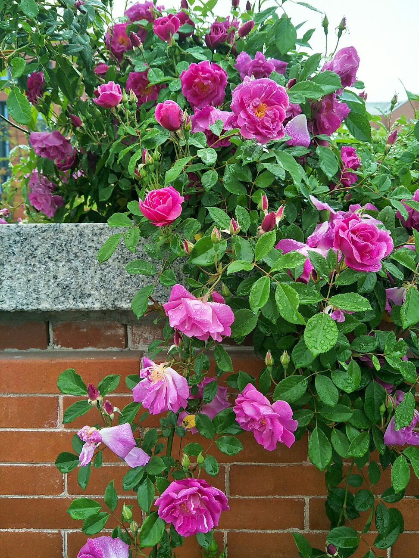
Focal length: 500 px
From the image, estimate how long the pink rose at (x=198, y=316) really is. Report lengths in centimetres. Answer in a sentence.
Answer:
The longest side of the pink rose at (x=198, y=316) is approximately 7.7 cm.
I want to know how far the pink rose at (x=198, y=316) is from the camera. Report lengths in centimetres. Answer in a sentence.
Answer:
In camera coordinates, the pink rose at (x=198, y=316) has a depth of 53.6 cm.
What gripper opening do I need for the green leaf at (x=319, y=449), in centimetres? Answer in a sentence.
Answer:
The green leaf at (x=319, y=449) measures 2.8 cm across.
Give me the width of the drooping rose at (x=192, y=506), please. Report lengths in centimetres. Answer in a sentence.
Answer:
A gripper closing on the drooping rose at (x=192, y=506) needs an opening of about 8.8 cm.
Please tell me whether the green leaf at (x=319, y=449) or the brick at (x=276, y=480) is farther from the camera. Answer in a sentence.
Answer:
Of the two, the green leaf at (x=319, y=449) and the brick at (x=276, y=480), the farther is the brick.
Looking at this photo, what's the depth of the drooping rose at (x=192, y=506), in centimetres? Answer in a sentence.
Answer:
The distance from the camera to the drooping rose at (x=192, y=506) is 59.0 cm.
